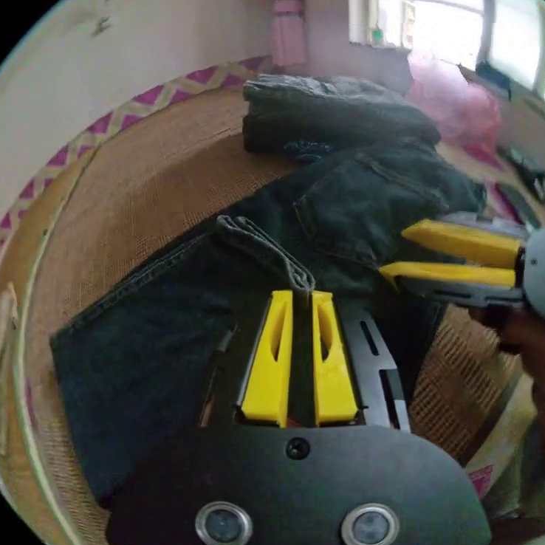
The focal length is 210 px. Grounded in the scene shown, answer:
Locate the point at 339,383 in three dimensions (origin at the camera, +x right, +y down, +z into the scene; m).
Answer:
(0.023, 0.039, 0.065)

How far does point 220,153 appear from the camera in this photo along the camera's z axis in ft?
1.49

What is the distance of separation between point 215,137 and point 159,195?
0.871 feet

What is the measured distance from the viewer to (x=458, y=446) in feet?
0.31

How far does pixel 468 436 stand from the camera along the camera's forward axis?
97 mm

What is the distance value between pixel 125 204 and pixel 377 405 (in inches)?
21.78

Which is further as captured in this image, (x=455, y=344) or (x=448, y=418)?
(x=455, y=344)

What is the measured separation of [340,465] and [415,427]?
0.16 meters

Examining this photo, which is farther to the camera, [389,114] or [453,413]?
[389,114]

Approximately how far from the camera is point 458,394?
4.85 inches

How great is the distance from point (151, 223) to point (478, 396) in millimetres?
515

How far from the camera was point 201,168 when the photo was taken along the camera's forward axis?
42.4cm

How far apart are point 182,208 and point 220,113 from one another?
633 millimetres

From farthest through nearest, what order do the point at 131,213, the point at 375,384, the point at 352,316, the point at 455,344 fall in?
the point at 131,213 > the point at 455,344 > the point at 352,316 > the point at 375,384

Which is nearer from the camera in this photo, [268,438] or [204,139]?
[268,438]

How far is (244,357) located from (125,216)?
0.45 metres

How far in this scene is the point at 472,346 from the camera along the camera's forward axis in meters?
0.14

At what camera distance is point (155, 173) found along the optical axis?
18.29 inches

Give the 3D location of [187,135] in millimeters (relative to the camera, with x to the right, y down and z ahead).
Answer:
(-293, -452, 597)

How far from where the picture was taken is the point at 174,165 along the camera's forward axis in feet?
1.53

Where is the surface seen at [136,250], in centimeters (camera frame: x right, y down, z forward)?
(-22.3, -3.9, 31.0)

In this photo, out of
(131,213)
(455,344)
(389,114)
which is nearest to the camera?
(455,344)

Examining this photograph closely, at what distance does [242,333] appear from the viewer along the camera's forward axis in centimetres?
9.2
